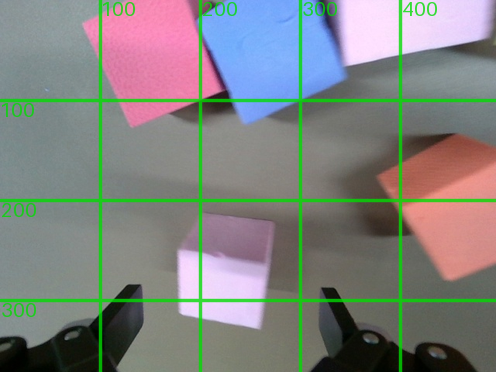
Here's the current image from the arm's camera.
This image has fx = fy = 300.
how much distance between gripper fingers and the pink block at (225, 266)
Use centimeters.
4.4

